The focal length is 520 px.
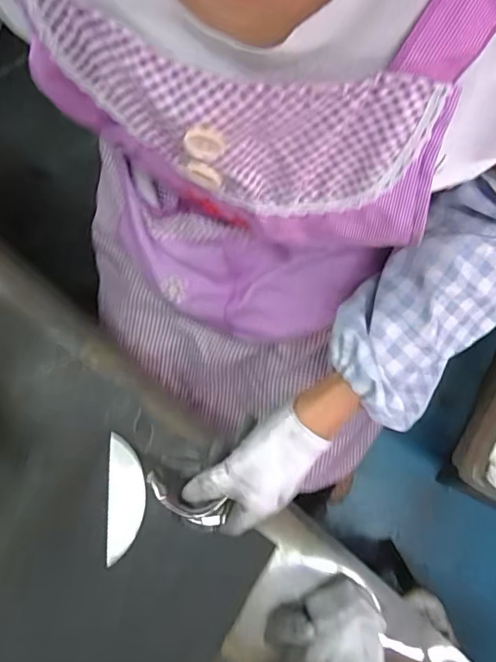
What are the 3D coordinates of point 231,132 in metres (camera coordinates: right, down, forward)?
(-0.007, -0.092, 0.241)

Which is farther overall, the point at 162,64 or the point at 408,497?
the point at 408,497

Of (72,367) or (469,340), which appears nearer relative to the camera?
(469,340)

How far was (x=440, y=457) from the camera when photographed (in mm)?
1232

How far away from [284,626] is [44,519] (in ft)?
0.72

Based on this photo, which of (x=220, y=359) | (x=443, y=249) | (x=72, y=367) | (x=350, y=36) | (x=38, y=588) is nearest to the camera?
(x=350, y=36)

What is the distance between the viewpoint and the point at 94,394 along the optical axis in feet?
1.59

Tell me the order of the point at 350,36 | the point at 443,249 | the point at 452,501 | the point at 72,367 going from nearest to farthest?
1. the point at 350,36
2. the point at 443,249
3. the point at 72,367
4. the point at 452,501

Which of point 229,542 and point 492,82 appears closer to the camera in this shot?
point 492,82

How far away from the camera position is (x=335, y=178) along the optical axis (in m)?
0.27

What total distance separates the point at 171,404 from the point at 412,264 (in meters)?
0.25

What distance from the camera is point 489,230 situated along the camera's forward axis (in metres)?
0.36

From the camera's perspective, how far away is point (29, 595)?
17.01 inches

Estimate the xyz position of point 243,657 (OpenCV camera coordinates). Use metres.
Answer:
(-0.003, 0.264, 0.419)

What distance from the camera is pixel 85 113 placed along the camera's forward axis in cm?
32.5

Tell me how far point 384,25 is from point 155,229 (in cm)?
28.2

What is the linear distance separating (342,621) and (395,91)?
349 mm

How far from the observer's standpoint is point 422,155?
0.25 m

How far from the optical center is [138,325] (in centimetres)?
60.9

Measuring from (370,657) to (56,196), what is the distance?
1385 millimetres

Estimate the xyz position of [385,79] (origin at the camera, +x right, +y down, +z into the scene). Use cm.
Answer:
(6.0, -10.9, 22.2)

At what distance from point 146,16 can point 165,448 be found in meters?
0.34

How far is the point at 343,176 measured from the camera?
269mm
